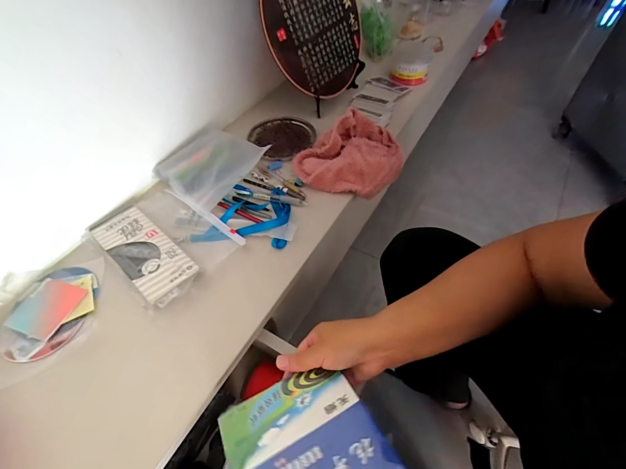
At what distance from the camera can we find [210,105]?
0.800 meters

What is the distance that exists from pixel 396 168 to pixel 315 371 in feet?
1.268

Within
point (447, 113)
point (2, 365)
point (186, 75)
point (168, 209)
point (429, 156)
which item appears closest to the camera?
point (2, 365)

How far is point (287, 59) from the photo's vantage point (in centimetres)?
62.9

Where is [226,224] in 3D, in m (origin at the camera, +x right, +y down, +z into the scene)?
(-0.146, -0.017, 0.545)

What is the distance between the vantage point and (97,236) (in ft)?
1.746

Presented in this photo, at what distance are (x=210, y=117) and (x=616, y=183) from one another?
1.173 metres

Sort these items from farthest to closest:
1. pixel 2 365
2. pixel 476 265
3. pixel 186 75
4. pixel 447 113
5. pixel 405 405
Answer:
pixel 447 113 > pixel 186 75 > pixel 405 405 > pixel 2 365 > pixel 476 265

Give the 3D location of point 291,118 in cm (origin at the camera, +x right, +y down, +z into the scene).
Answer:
(-4.9, -25.8, 72.2)

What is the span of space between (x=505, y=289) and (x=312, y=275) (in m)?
0.373

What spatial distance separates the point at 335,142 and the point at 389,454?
461 millimetres

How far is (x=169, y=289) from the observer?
1.497 ft

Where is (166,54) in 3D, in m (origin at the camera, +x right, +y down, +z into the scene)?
(-0.341, -0.418, 0.752)

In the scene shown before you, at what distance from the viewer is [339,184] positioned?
574mm

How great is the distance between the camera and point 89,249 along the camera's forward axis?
52.3 centimetres

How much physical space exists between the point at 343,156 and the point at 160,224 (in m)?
0.339

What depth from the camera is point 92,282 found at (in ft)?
1.617

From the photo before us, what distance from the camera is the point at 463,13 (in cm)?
84.8

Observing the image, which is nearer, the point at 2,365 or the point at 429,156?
the point at 2,365

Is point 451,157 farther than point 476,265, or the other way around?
point 451,157

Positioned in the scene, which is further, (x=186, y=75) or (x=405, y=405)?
(x=186, y=75)

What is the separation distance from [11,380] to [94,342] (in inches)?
3.77

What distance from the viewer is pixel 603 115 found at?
3.284 feet
